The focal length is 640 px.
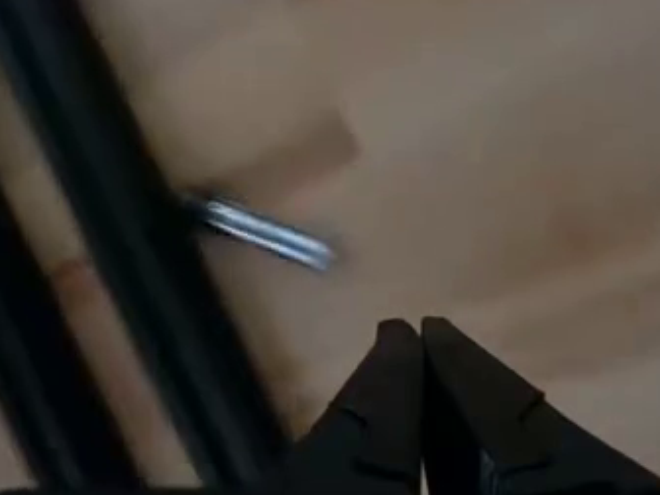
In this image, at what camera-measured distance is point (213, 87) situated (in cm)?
17.3

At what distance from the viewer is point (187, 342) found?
16.6 centimetres

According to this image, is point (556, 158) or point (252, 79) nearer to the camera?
point (556, 158)

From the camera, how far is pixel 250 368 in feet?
0.587

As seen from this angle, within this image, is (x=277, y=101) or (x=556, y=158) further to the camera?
(x=277, y=101)

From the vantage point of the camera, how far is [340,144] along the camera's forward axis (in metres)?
0.163

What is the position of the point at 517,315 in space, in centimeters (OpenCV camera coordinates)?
(4.6, 1.7, 15.5)

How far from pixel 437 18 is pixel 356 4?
2.1cm

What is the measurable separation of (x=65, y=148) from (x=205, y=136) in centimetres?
3.6

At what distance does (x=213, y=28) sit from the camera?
170 mm

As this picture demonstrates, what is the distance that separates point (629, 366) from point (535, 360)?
0.071 ft

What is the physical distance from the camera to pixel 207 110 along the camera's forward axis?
174 mm

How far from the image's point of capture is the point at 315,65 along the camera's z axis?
16.2cm

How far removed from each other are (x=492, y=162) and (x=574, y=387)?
0.059m

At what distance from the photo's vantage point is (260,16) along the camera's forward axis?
0.165 m

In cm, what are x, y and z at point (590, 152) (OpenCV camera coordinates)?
(6.0, -2.2, 14.4)

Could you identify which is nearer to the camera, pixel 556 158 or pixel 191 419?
pixel 556 158
